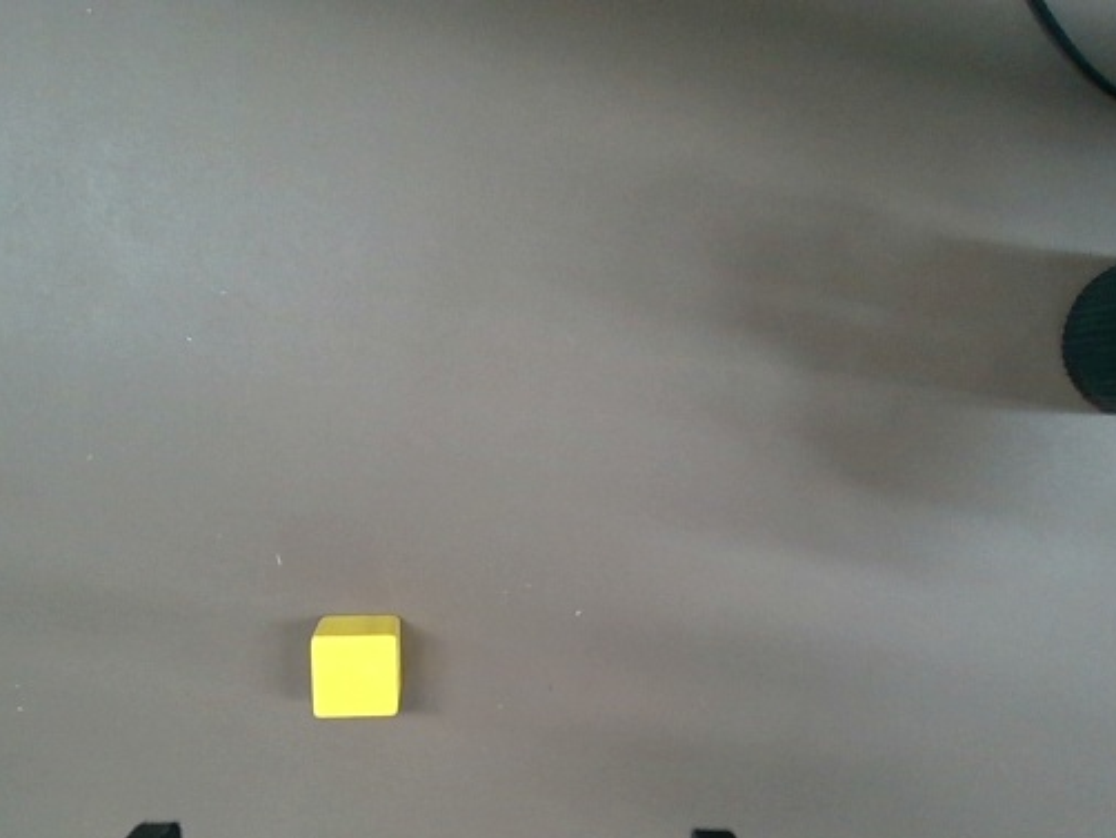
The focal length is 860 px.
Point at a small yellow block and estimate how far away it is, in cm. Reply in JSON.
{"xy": [356, 670], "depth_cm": 50.1}
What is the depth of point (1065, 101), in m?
0.511
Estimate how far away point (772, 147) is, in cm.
51.0
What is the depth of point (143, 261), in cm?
50.8
